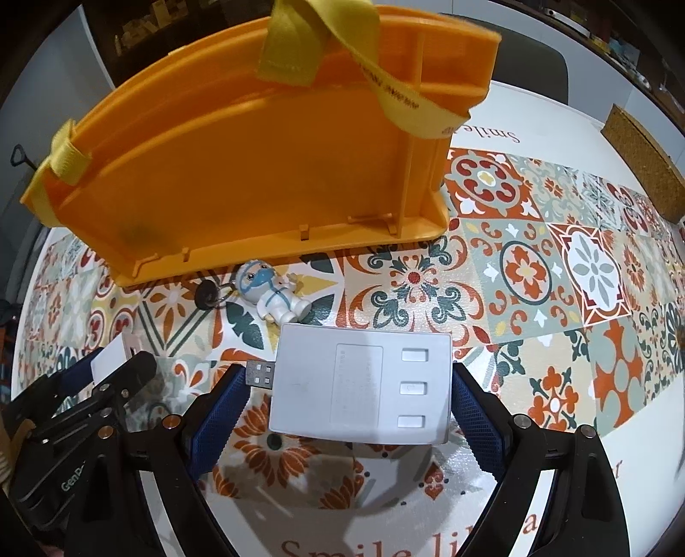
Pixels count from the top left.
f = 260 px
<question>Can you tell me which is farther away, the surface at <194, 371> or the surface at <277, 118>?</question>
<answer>the surface at <194, 371></answer>
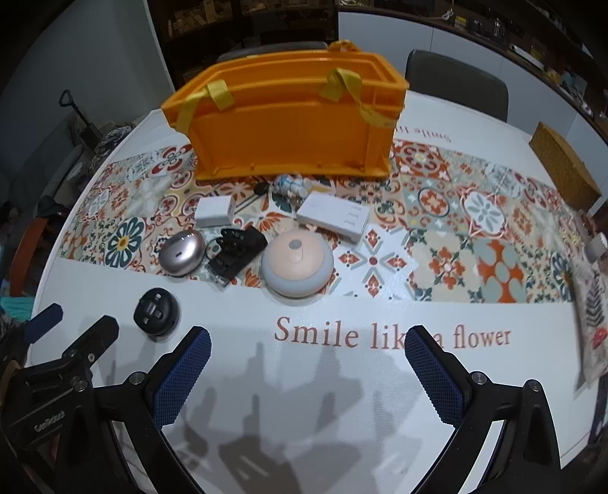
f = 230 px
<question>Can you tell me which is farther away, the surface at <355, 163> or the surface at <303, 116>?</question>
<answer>the surface at <355, 163></answer>
